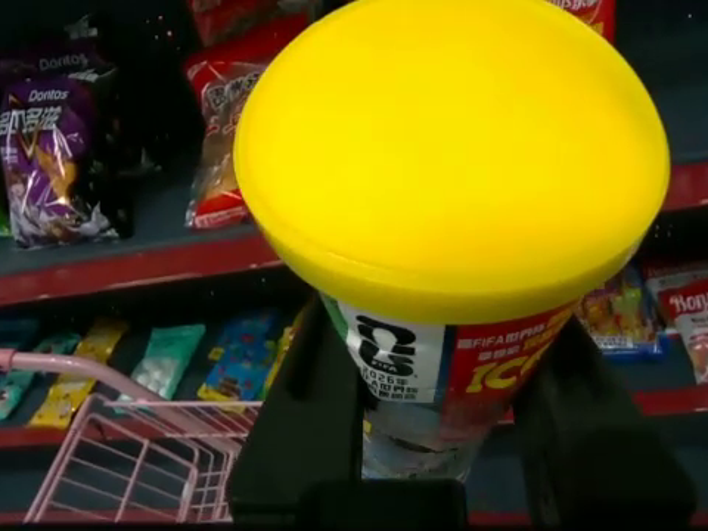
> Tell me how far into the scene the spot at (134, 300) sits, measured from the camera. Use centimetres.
The camera is 119.1 centimetres from the spot at (134, 300).
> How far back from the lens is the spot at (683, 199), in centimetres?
It's about 42.3 centimetres away.
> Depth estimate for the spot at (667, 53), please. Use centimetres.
Approximately 57.1 centimetres.
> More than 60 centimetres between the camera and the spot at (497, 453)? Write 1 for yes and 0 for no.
1
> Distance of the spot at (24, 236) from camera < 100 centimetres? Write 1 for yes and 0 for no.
1
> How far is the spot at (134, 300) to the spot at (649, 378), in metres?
~1.103 metres
